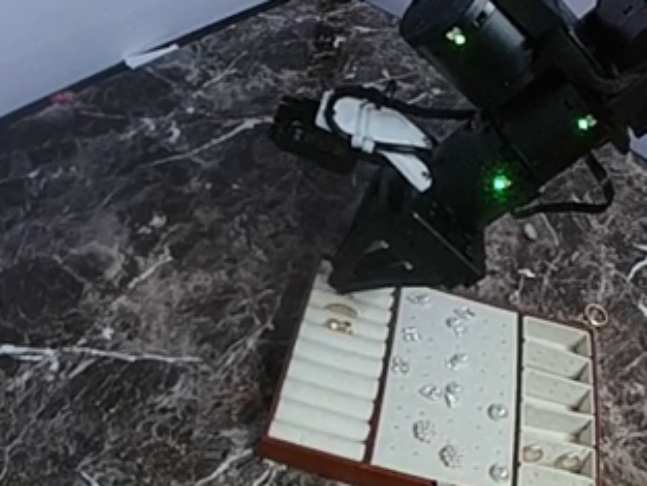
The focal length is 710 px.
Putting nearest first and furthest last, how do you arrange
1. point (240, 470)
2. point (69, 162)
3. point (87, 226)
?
point (240, 470)
point (87, 226)
point (69, 162)

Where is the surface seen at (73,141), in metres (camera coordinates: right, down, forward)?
(-0.207, -0.083, 0.559)

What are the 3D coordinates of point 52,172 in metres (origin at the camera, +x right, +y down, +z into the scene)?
(-0.213, -0.054, 0.530)

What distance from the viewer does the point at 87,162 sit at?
1.790ft

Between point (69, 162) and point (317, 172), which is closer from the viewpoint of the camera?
point (69, 162)

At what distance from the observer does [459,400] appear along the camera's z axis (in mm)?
434

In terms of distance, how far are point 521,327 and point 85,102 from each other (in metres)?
0.412

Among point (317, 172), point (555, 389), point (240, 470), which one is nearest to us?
point (240, 470)

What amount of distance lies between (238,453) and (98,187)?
0.244m

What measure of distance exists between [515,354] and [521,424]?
54 millimetres

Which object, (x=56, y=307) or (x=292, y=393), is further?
(x=56, y=307)

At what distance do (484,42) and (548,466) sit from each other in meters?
0.258

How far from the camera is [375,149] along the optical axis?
1.329 feet

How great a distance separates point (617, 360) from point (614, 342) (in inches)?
0.75

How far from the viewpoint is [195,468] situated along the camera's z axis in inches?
15.37

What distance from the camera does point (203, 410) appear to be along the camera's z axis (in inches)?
16.48

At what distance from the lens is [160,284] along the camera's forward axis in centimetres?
47.9

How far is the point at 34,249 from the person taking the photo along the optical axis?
47.3 centimetres

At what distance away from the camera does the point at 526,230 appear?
1.951 ft

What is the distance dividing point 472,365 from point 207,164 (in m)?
0.267

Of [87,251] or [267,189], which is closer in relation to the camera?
[87,251]

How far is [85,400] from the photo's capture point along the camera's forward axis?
40.3 centimetres

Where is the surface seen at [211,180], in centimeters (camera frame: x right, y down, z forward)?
(-8.9, -4.9, 56.1)
